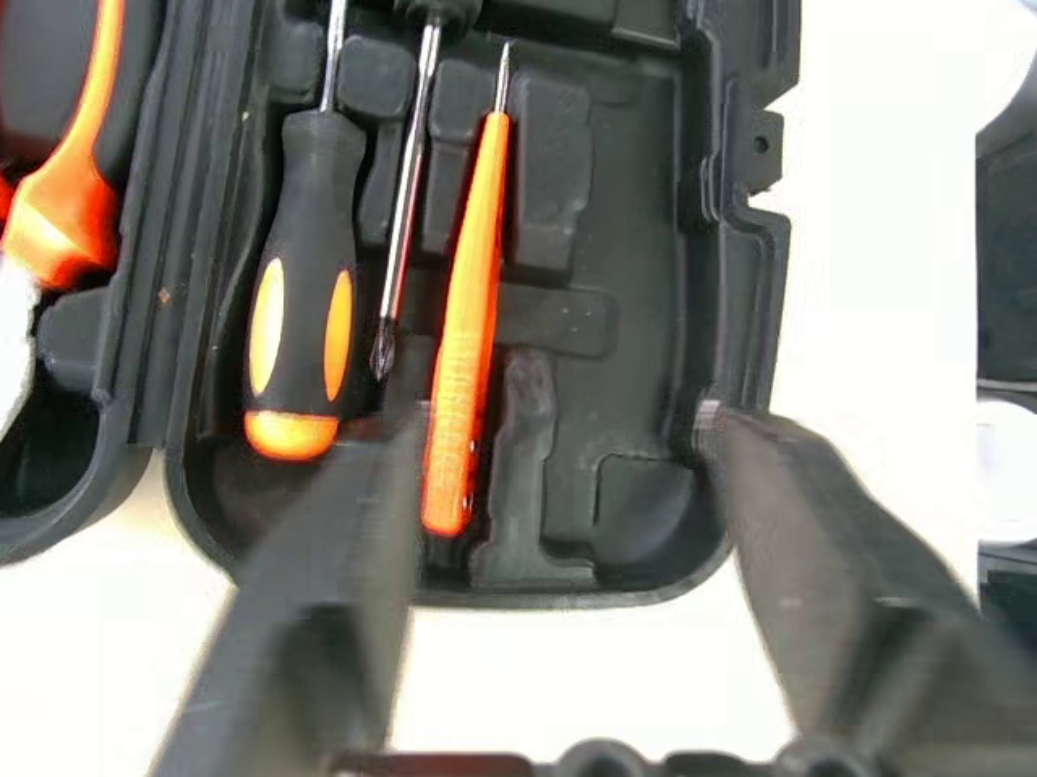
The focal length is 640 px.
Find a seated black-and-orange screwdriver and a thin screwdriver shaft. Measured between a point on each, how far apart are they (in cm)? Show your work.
Seated black-and-orange screwdriver: at (465, 348), depth: about 15.4 cm
Thin screwdriver shaft: at (383, 355), depth: about 15.1 cm
Difference across the image: about 1.9 cm
Depth difference = 15.4 - 15.1 = 0.3 cm
Total distance = sqrt(difference across the image^2 + depth difference^2) = sqrt(1.9^2 + 0.3^2) = 1.9 cm
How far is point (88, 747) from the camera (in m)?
0.140
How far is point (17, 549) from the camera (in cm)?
12.3
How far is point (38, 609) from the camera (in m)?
0.140
